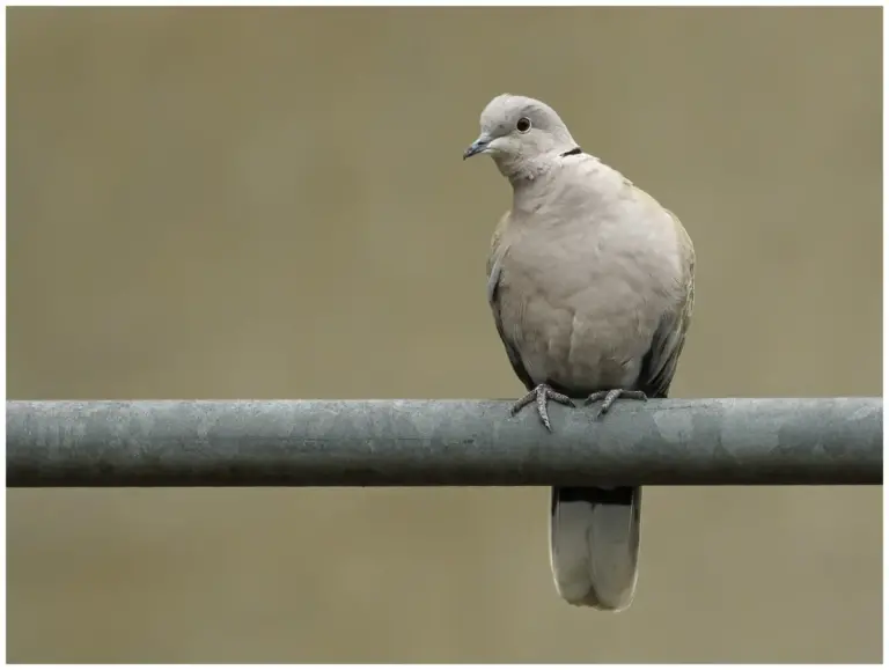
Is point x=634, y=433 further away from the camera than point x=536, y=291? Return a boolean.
false

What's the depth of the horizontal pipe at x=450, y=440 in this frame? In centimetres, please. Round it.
104 cm

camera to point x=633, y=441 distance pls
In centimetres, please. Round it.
104 cm

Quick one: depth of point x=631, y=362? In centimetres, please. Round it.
127 cm

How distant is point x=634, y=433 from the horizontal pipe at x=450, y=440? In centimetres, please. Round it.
10 cm

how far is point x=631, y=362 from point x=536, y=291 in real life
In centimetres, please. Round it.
8 cm

